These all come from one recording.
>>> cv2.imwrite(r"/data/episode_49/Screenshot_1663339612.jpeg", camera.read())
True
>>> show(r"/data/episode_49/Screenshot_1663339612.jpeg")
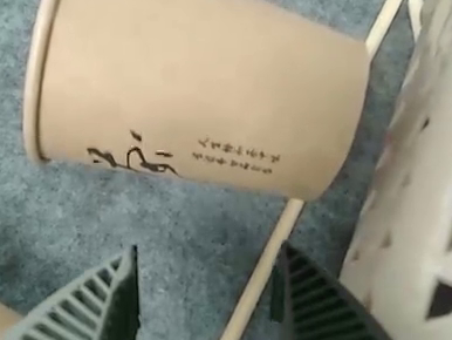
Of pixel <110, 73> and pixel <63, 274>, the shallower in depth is pixel <110, 73>.
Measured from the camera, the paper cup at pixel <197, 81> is 5.4 inches away.
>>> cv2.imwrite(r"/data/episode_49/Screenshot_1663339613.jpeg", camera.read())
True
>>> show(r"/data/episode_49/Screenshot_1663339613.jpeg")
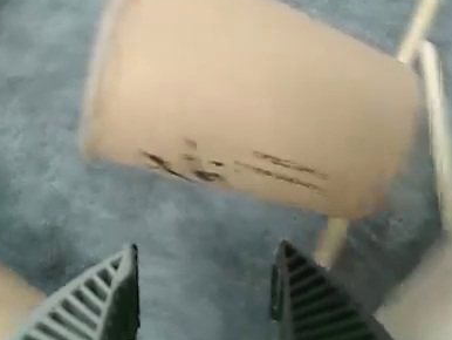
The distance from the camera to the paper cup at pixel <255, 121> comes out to 5.6 inches.
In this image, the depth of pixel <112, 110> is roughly 5.5 inches.
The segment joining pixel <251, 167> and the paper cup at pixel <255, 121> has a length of 0.6 inches.
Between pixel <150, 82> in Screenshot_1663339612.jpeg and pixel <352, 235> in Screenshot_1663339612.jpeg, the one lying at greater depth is pixel <352, 235> in Screenshot_1663339612.jpeg.
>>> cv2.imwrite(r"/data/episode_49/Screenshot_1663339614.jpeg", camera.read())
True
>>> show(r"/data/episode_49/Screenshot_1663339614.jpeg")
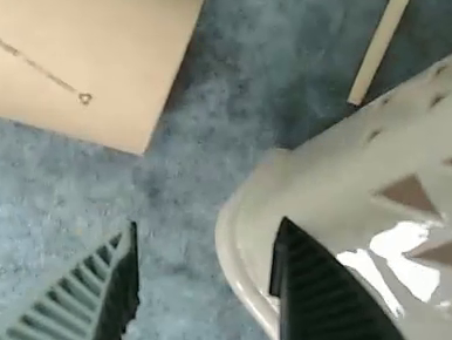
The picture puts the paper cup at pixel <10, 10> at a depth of 5.1 inches.
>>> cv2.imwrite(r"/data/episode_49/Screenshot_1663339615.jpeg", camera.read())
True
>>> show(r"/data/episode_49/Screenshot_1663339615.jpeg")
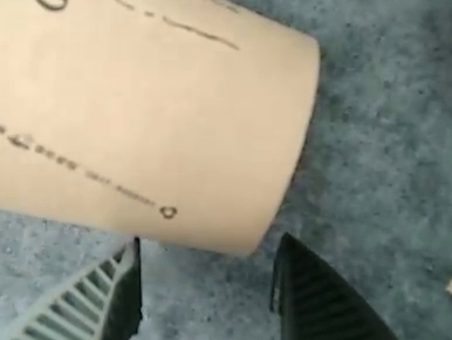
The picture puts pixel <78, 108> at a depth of 3.7 inches.
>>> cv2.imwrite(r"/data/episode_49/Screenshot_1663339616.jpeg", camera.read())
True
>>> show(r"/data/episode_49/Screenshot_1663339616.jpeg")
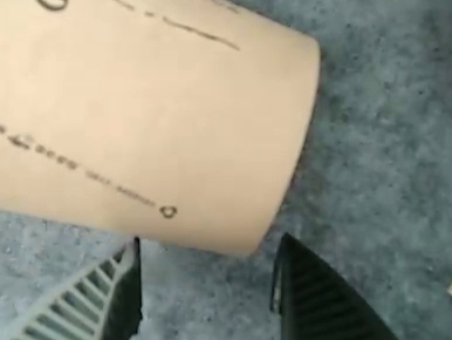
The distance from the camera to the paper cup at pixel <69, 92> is 3.6 inches.
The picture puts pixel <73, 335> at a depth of 3.6 inches.
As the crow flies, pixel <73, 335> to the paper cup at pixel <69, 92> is 1.7 inches.
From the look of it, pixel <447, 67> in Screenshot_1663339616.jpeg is 6.0 inches from the camera.
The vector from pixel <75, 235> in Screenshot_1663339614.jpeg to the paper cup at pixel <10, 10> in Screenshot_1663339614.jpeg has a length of 3.9 inches.
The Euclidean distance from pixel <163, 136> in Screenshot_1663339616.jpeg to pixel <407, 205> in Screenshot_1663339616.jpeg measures 3.3 inches.
